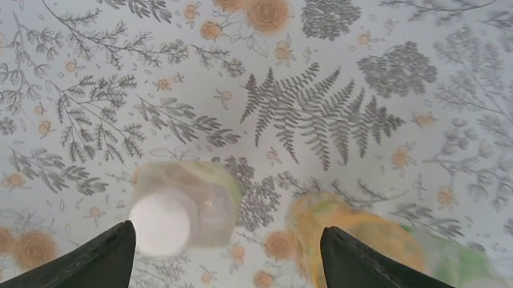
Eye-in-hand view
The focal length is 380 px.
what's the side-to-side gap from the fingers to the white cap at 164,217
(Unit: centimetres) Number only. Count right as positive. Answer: -2.9
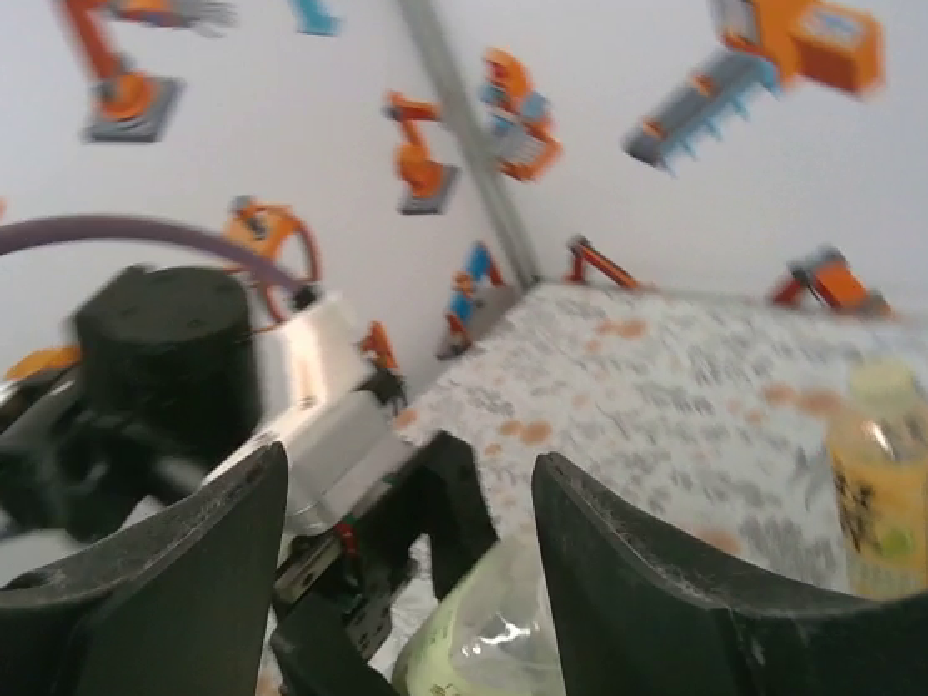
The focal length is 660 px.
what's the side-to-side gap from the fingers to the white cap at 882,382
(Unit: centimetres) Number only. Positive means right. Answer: 25.9
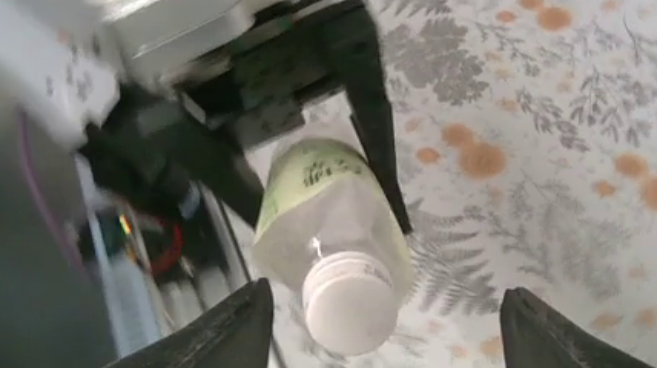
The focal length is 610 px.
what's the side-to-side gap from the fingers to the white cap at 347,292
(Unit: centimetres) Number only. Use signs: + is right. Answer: -1.2
